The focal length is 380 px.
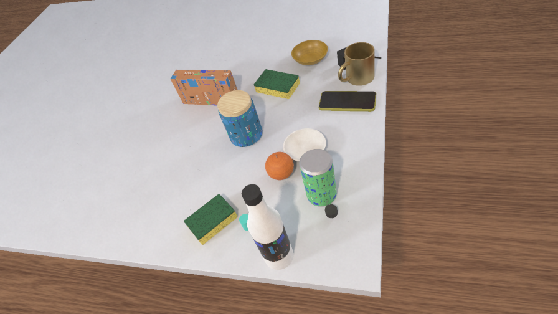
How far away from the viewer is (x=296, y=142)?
0.933 m

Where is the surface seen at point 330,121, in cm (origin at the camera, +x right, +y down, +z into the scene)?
(13.1, -9.0, 96.4)

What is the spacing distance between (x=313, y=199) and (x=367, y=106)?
0.313 m

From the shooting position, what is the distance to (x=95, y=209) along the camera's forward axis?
36.57 inches

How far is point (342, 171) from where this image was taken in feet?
2.822

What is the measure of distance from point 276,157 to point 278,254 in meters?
0.231

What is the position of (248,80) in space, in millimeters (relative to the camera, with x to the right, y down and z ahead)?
(-93, -229, 1133)

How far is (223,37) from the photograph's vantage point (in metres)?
1.310

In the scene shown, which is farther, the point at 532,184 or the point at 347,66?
the point at 532,184

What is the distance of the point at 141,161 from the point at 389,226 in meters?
0.926

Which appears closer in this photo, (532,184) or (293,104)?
(293,104)

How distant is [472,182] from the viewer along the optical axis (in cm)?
147.7

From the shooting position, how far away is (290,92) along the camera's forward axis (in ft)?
3.412

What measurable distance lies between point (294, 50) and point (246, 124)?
36.5 centimetres

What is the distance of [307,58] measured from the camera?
44.81 inches

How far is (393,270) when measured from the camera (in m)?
1.321

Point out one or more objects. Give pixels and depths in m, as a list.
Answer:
- sponge (210,218): 0.809 m
- bowl (309,52): 1.155 m
- box (202,85): 1.036 m
- can (318,177): 0.726 m

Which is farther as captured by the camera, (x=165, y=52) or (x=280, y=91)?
(x=165, y=52)
